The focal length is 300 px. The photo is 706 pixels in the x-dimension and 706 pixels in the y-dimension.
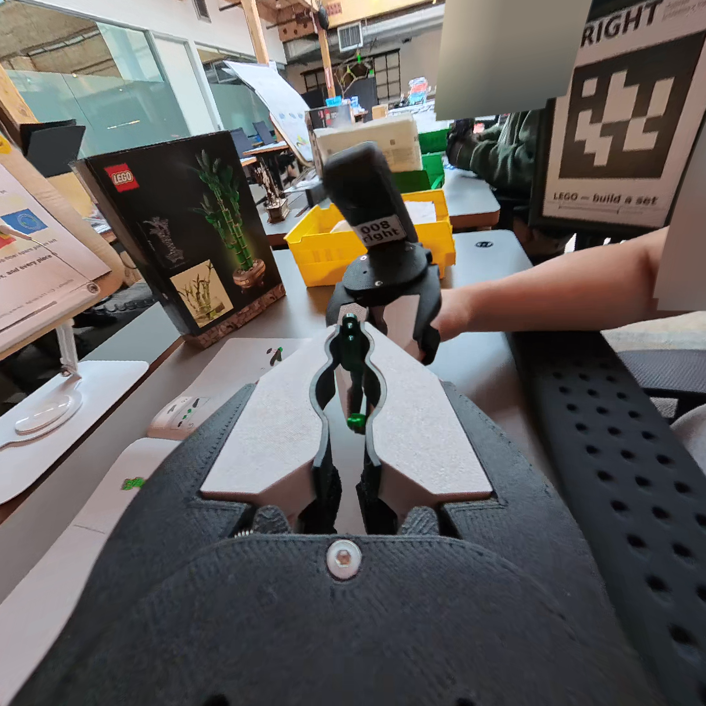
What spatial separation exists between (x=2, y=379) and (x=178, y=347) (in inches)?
92.51

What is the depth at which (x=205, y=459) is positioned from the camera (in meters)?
0.072

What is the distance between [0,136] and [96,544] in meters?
0.463

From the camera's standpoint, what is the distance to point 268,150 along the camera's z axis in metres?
3.786

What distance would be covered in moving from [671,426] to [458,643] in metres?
0.431

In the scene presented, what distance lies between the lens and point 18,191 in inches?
13.50

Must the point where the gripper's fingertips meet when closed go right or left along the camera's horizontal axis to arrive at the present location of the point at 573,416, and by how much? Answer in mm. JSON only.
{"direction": "right", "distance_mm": 193}

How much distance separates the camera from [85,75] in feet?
12.304

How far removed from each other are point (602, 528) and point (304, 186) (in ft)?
4.781

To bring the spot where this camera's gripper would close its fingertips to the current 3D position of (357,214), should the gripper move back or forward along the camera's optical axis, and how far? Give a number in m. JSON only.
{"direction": "forward", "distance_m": 0.074}

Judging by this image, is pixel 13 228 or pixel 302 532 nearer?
pixel 302 532

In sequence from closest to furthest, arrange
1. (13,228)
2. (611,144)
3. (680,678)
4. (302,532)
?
(680,678) < (302,532) < (13,228) < (611,144)

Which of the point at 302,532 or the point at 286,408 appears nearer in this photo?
the point at 286,408

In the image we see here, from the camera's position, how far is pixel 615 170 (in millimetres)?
467

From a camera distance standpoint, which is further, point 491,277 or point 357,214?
point 491,277

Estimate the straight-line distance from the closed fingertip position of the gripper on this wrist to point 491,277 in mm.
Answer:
445

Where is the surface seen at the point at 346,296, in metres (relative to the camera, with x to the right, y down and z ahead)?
(-0.006, -0.047, 0.248)

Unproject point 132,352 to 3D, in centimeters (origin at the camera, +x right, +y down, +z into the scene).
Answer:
(-37.8, 0.0, 50.8)

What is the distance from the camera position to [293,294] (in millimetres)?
584

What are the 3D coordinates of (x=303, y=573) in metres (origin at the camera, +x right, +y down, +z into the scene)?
(-0.008, 0.036, 0.049)

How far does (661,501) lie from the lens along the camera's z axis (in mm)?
201

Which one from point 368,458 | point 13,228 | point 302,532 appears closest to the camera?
point 368,458

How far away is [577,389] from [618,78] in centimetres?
47.3

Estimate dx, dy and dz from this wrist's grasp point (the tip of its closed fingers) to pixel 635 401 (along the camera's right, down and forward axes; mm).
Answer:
(251, 58, 110)

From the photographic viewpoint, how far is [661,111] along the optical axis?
1.302ft

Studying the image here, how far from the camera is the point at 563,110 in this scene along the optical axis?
19.30 inches

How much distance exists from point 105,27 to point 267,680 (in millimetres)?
6775
